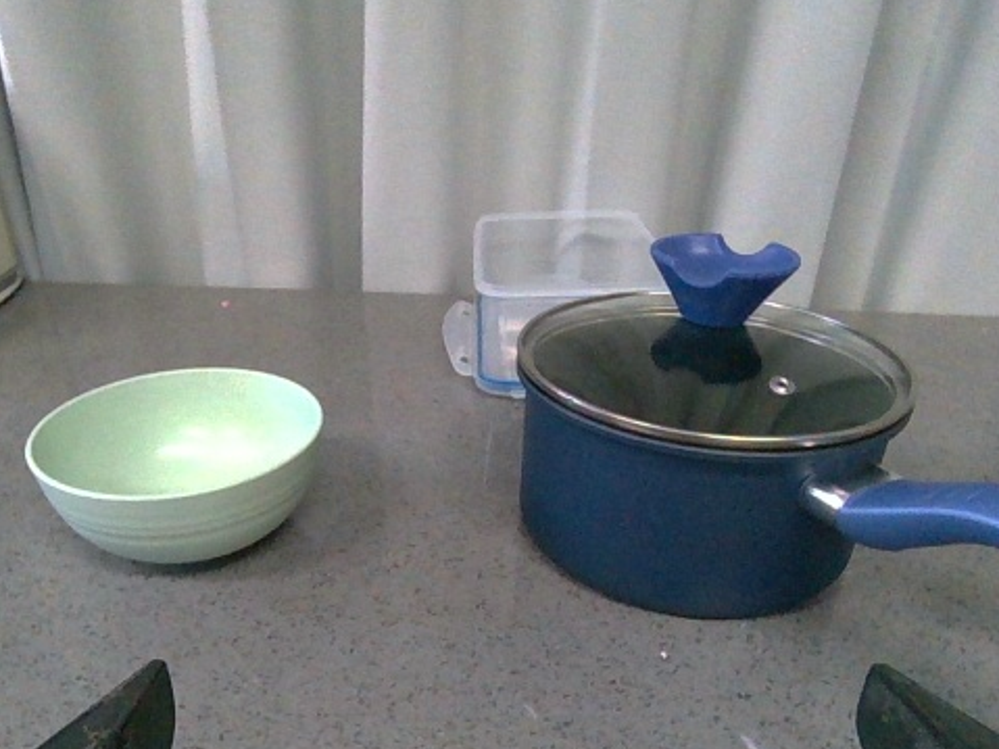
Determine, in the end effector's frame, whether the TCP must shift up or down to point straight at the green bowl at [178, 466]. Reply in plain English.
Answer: For pointing at the green bowl at [178, 466], the required vertical shift in the gripper's own frame is down.
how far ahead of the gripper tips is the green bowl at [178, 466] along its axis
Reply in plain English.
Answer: The forward distance from the fingertips along the approach axis to the green bowl at [178, 466] is 31.5 centimeters.
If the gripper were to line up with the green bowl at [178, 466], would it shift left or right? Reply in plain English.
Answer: Horizontally, the green bowl at [178, 466] is offset from the gripper to the left.
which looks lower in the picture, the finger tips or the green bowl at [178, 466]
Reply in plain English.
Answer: In the picture, the finger tips appear lower than the green bowl at [178, 466].
